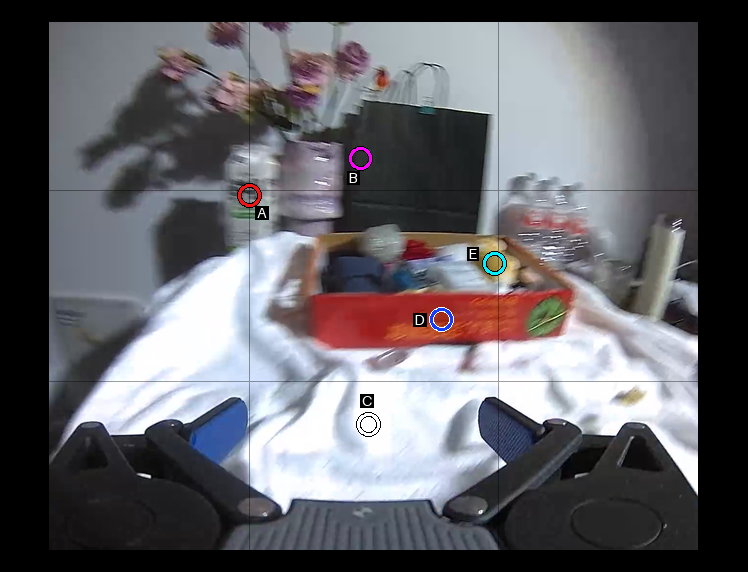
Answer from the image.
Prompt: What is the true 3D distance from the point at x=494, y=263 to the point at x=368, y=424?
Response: Approx. 0.325 m

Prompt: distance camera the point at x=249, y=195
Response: Approx. 0.596 m

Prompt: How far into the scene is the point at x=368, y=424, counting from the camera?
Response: Approx. 0.276 m

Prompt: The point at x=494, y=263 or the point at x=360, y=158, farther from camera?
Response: The point at x=360, y=158

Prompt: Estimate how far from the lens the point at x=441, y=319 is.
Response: Approx. 0.395 m

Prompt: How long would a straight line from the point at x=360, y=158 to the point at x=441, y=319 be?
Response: Approx. 0.375 m

